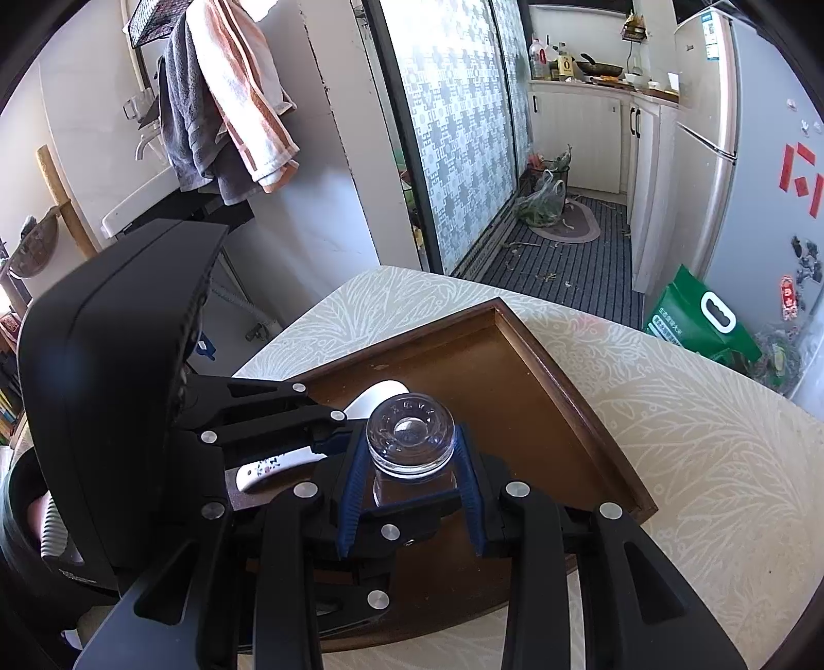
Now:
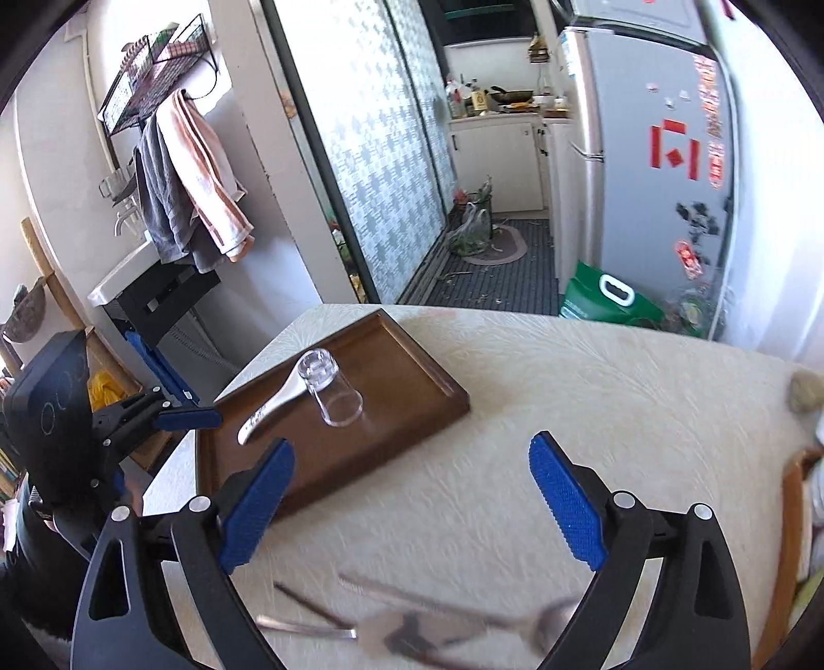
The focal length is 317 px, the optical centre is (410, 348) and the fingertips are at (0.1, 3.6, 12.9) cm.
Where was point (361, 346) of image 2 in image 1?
[461, 355]
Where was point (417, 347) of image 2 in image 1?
[566, 384]
